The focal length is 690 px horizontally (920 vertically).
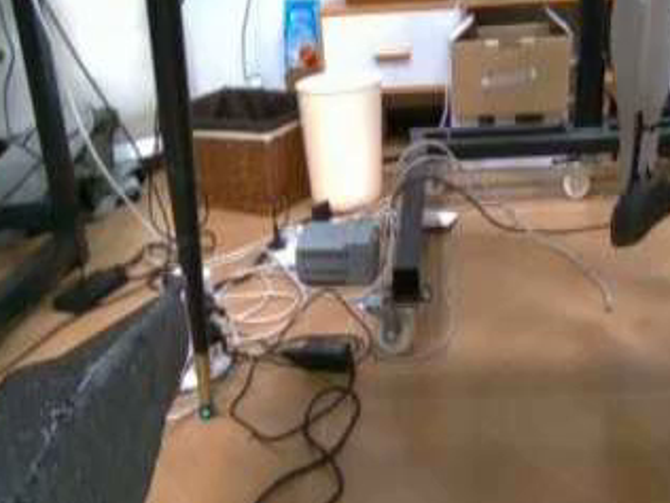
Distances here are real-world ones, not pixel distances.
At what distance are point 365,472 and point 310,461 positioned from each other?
0.096 metres

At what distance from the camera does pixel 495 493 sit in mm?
968

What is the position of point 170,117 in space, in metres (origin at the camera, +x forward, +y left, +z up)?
(1.038, 0.234, 0.143)

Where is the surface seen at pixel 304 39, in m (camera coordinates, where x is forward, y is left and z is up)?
(2.448, 0.097, 0.547)

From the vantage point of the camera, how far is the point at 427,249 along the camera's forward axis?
5.584ft

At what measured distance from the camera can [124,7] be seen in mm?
2351

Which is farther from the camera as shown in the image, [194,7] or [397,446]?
[194,7]

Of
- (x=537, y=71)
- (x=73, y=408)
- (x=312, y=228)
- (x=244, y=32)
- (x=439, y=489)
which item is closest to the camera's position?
(x=73, y=408)

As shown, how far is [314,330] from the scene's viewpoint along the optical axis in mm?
1424

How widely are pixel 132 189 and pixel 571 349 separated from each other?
1499mm

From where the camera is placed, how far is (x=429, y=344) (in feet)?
4.368

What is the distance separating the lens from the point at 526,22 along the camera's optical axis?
219.4cm

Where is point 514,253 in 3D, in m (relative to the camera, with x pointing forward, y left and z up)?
(1.630, -0.436, -0.005)

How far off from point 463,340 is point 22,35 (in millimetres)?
1178

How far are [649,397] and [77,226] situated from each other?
4.691ft

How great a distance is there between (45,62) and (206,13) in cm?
103.4

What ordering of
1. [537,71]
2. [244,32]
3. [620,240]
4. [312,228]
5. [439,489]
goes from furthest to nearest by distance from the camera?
[244,32] → [537,71] → [312,228] → [620,240] → [439,489]

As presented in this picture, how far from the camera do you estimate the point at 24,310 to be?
5.367 ft

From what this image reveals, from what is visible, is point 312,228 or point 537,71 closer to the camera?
point 312,228

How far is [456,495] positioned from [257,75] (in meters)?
1.977

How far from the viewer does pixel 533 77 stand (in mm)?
2030

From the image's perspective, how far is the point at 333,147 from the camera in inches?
75.26

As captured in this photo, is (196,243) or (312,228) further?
(312,228)
